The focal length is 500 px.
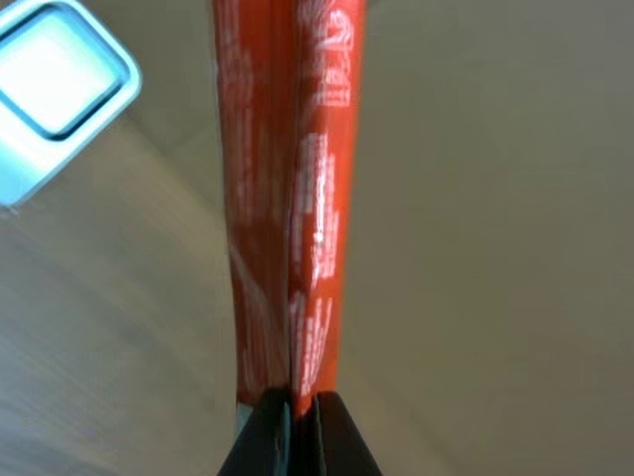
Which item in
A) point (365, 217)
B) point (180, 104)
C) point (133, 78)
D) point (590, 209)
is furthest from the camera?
point (365, 217)

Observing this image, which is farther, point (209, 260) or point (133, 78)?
point (209, 260)

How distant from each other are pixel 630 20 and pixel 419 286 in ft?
0.92

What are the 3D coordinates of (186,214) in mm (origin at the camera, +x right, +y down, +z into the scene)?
(-124, -22, 466)

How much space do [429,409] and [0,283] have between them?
50.0cm

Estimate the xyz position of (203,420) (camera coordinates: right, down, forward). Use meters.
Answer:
(-0.093, 0.150, 0.405)

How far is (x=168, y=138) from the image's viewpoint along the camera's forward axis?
0.45 meters

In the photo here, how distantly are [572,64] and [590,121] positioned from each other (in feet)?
0.15

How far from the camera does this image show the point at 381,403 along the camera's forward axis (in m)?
0.60

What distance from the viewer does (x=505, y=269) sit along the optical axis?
17.98 inches

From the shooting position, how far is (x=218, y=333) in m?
0.45

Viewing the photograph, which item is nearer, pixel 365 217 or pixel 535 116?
pixel 535 116

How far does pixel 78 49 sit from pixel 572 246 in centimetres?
41.1

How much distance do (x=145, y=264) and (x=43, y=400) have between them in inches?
5.16

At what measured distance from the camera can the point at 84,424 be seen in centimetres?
33.2

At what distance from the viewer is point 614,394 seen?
1.726ft

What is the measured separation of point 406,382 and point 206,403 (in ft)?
0.91

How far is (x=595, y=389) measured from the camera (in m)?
0.53

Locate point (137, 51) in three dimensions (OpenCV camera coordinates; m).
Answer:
(-0.148, -0.154, 0.402)

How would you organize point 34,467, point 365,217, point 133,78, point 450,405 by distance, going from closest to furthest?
point 34,467 → point 133,78 → point 365,217 → point 450,405

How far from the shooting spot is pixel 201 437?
40.0 cm

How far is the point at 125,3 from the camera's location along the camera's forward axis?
37.9 cm

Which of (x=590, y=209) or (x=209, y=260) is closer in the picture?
(x=590, y=209)
